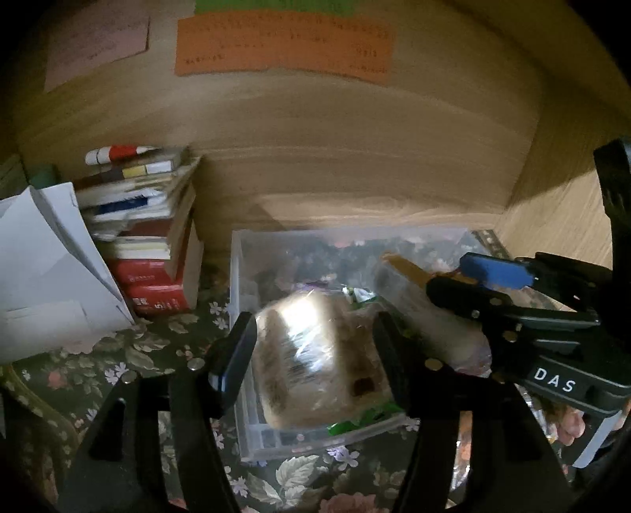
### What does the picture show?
A black gripper reaches toward a clear plastic bin of wrapped items on a floral cloth, with a stack of books and papers to the left and another black robotic device at the right.

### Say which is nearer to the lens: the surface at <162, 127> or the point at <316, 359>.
the point at <316, 359>

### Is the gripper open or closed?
The gripper is open.

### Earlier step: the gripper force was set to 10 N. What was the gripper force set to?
The gripper force was set to 10 N.

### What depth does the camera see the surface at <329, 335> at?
11.8 cm

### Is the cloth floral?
Yes, the cloth has a floral pattern.

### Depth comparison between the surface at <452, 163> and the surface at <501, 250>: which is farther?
the surface at <501, 250>

